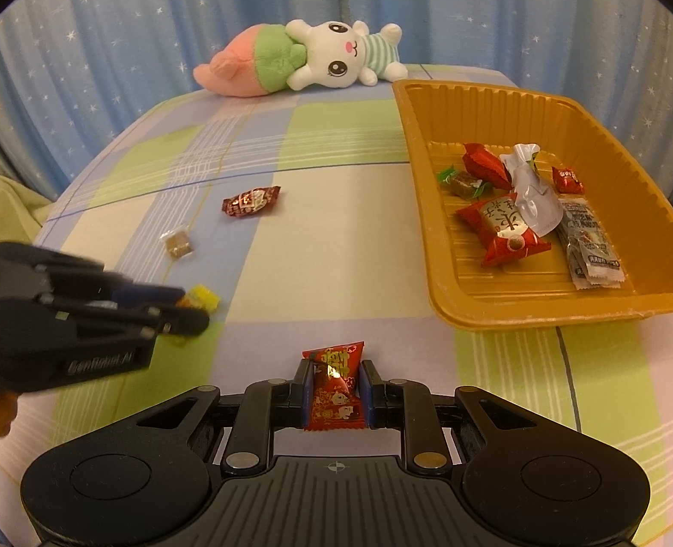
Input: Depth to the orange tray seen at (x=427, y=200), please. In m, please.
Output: approx. 0.157 metres
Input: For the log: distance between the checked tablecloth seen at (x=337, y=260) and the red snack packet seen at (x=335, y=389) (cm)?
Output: approx. 10.9 centimetres
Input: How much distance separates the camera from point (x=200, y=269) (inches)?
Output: approx. 9.4 inches
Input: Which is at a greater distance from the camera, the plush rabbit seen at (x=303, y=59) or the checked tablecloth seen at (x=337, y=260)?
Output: the plush rabbit
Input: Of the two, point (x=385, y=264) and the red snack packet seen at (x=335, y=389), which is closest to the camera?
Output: the red snack packet seen at (x=335, y=389)
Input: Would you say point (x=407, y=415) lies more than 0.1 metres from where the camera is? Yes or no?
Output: no
